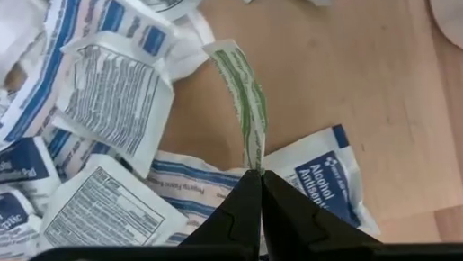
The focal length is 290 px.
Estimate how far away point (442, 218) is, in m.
0.12
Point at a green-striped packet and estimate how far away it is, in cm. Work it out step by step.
Position in the image: (225, 52)
Endpoints: (223, 40), (263, 156)
Size in the image = √((263 - 223)² + (156 - 40)²) = 123 px
Actual size ≈ 5.0 cm
Distance = focal length × actual size / size in the image = 290 × 5.0 / 123 = 11.8 cm
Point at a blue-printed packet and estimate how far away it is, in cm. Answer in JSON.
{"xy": [3, 222], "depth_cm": 12.5}
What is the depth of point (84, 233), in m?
0.12
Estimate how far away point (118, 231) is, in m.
0.12
